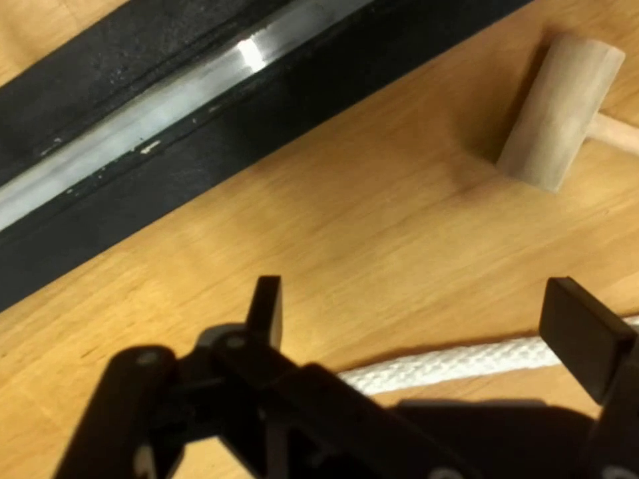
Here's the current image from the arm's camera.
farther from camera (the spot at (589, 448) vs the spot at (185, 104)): The spot at (185, 104).
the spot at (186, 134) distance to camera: 7.1 inches.
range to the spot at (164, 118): 7.0 inches.
